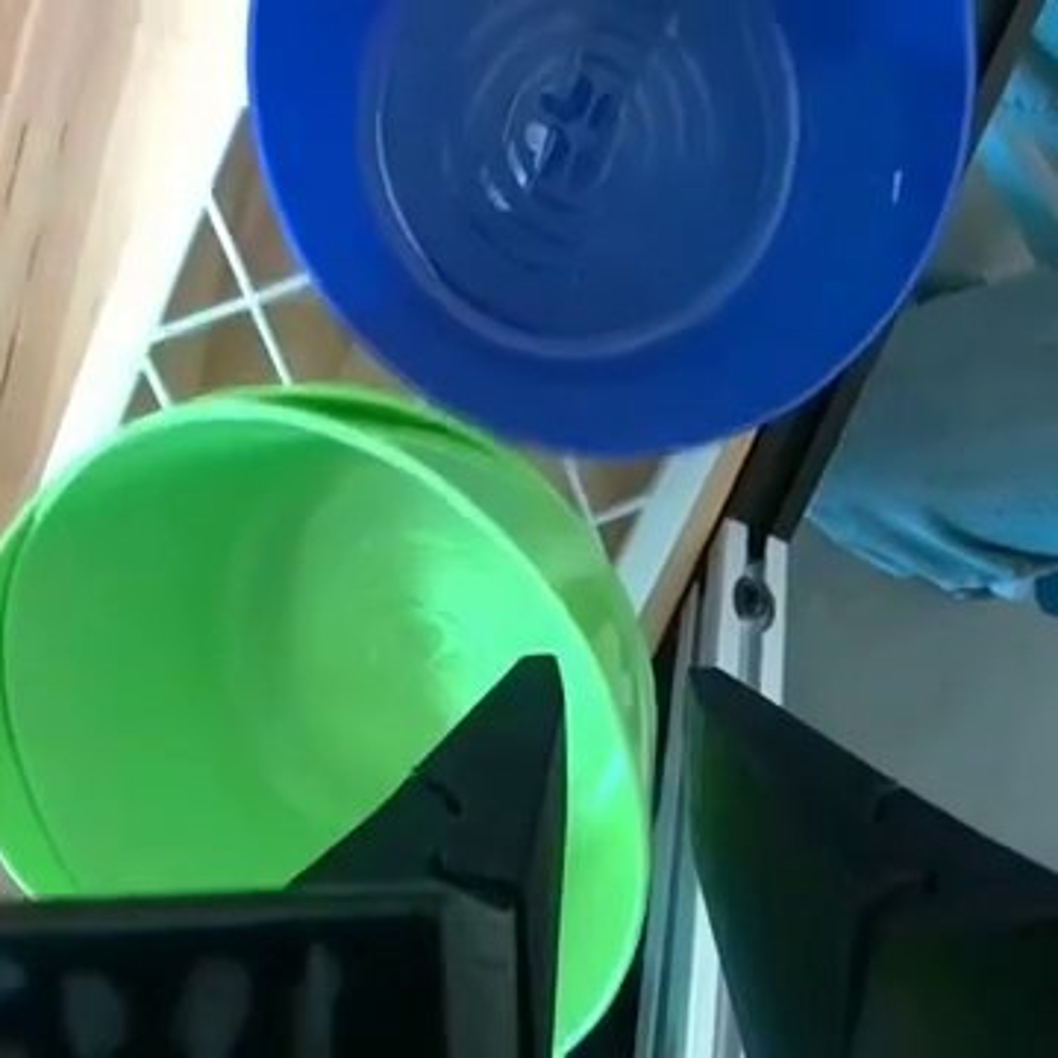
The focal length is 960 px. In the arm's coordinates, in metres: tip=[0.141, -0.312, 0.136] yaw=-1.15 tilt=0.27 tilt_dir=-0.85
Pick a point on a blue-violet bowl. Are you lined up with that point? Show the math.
Blue-violet bowl: at (601, 192)
Where the gripper would land: (460, 483)
Offset right in the picture ≈ 0.028 m
Offset up in the picture ≈ 0.064 m
Picture right, in the arm's axes = (cos(yaw), sin(yaw)) = (cos(-1.15), sin(-1.15)) = (0.408, -0.913)
Picture up, in the arm's axes = (-sin(yaw), cos(yaw)) = (0.913, 0.408)
Move = offset right · picture right + offset up · picture up = 0.028 · (0.408, -0.913) + 0.064 · (0.913, 0.408) = (0.070, 0.001) m
Goal = tip + move = (0.141, -0.312) + (0.070, 0.001) = (0.211, -0.311) m
Distance to move = √(0.070² + 0.001²) = 0.070 m
Lined up (within 0.02 m)? 0.070 ≥ 0.02, so no
